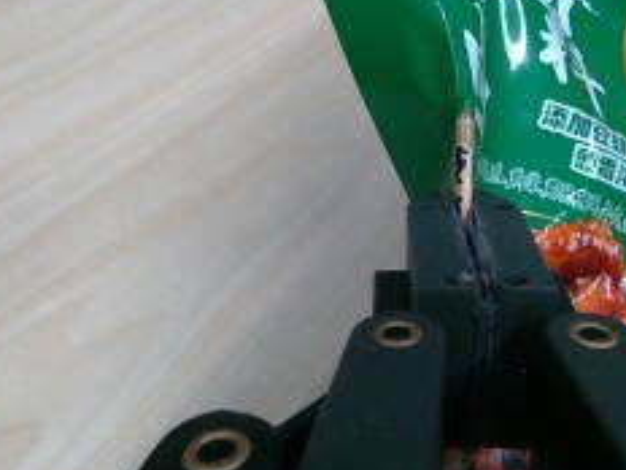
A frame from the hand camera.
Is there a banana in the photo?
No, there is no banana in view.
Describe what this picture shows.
A black gripper holds the edge of a shiny green food packet with white writing, over a pale wood-grain surface.
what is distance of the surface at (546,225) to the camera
about 12.9 centimeters
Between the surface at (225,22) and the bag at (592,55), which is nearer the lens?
the bag at (592,55)
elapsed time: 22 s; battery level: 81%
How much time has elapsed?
22 s
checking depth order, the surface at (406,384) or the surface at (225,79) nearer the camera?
the surface at (406,384)
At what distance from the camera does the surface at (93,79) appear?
about 25.4 centimeters
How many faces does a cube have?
Six faces
